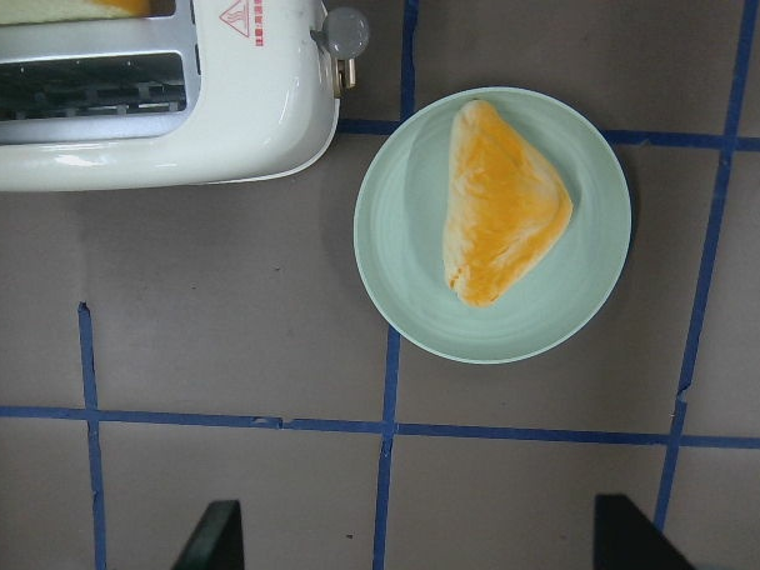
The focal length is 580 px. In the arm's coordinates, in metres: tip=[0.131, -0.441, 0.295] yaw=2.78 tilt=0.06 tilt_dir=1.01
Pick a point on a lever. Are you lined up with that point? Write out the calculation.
Lever: at (344, 33)
Where the gripper would land: (392, 313)
Gap right in the picture ≈ -0.024 m
Gap up in the picture ≈ 0.165 m
Picture right, in the arm's axes = (cos(yaw), sin(yaw)) = (cos(2.78), sin(2.78)) = (-0.935, 0.354)
Picture up, in the arm's axes = (-sin(yaw), cos(yaw)) = (-0.354, -0.935)
Move = gap right × picture right + gap up × picture up = -0.024 × (-0.935, 0.354) + 0.165 × (-0.354, -0.935) = (-0.036, -0.163) m
Target = tip + move = (0.131, -0.441) + (-0.036, -0.163) = (0.095, -0.604) m
Length of the move = √((-0.036)² + (-0.163)²) = 0.167 m
Lined up (within 0.02 m)? 0.167 ≥ 0.02, so no
